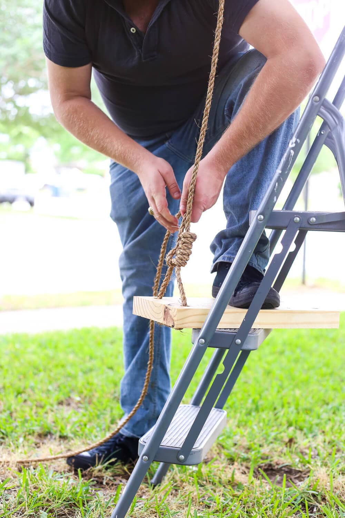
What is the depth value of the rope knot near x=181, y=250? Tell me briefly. About 1.75 m from the camera.
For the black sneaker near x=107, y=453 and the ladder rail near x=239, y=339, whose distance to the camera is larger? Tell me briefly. The black sneaker, by depth.
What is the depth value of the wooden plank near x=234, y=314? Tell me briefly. 1.66 m.
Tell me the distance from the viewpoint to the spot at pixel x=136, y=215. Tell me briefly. Approximately 2.28 m.
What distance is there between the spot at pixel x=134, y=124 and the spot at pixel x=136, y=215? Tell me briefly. Approximately 0.27 m.
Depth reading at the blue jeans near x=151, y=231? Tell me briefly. Approximately 2.25 m.
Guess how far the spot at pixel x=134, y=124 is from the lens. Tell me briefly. Maybe 2.25 m.
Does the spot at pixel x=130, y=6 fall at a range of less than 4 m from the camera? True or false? True
